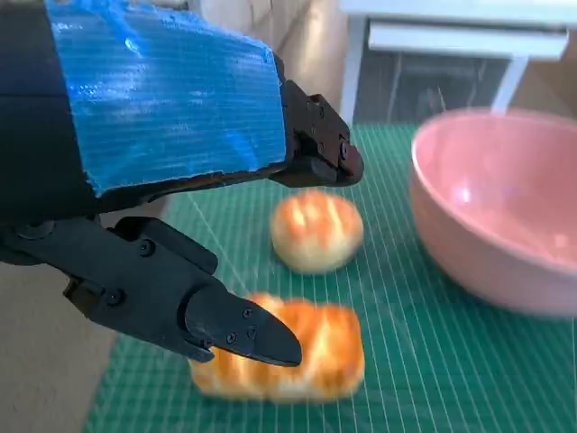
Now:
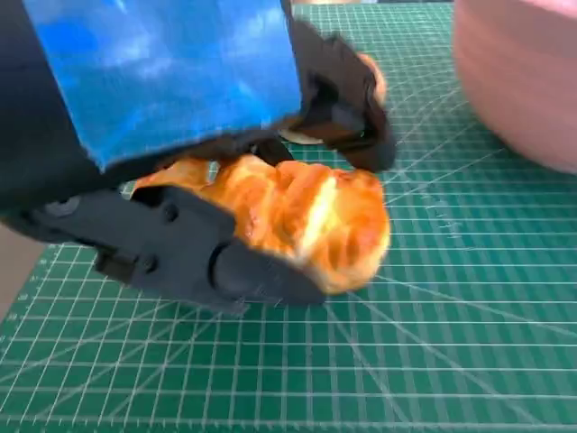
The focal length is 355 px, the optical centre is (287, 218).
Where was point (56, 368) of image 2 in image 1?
out of view
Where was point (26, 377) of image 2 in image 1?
out of view
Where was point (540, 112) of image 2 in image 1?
[465, 267]
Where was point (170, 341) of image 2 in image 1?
out of view
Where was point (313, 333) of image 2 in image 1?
out of view
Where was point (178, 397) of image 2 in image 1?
out of view
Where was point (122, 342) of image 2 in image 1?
out of view
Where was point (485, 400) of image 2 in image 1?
out of view
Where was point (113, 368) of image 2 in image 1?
out of view
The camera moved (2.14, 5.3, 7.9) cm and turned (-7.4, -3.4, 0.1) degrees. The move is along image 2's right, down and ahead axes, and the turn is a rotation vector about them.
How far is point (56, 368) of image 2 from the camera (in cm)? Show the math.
In image 1: out of view, so can't triangulate
Depth ≈ 13.8 cm
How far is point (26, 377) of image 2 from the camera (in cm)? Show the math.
In image 1: out of view, so can't triangulate
Depth ≈ 13.6 cm
